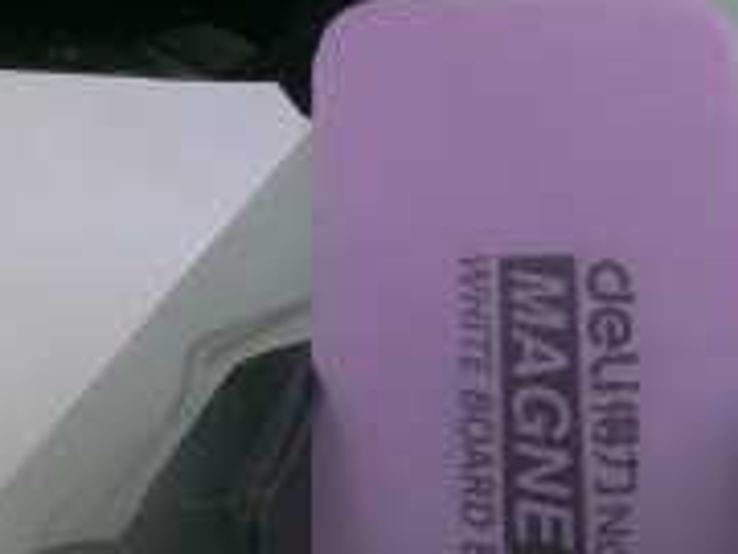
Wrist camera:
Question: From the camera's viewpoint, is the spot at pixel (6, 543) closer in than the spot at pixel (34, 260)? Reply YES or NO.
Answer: YES

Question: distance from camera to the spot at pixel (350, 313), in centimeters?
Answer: 8.6

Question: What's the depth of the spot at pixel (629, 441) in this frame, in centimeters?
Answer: 7.9

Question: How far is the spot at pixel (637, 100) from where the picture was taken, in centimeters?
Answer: 8.9

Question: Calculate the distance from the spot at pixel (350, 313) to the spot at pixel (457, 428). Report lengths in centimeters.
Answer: 1.5

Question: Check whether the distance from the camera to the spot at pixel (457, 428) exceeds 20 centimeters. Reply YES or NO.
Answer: NO

